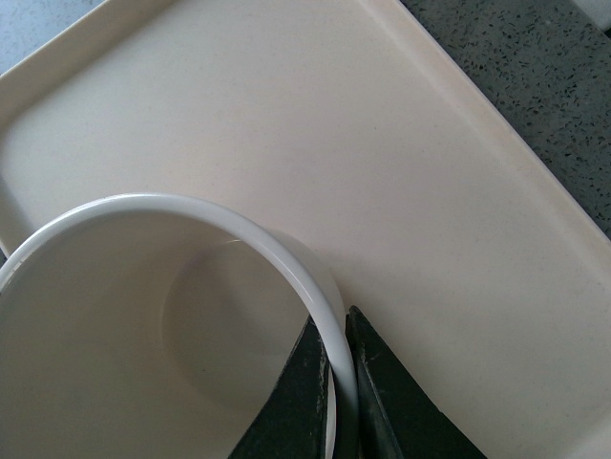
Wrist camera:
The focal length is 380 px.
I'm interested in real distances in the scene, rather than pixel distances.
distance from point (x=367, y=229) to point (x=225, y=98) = 0.096 m
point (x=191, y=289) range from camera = 0.176 m
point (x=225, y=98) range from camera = 0.191 m
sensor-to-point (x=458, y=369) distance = 0.169 m
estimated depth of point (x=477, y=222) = 0.178 m
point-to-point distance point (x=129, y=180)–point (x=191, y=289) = 0.063 m
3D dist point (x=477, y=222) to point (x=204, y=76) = 0.153 m
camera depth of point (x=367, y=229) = 0.180 m
